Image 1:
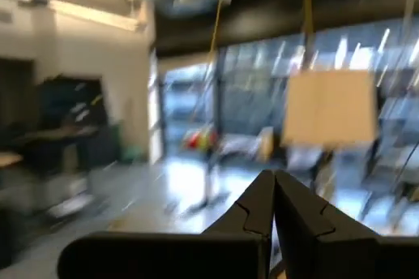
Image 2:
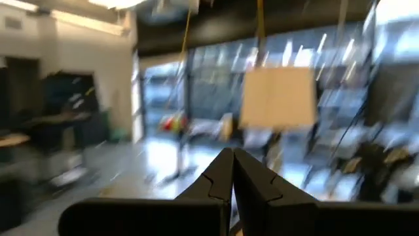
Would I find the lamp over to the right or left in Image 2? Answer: right
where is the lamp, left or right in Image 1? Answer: right
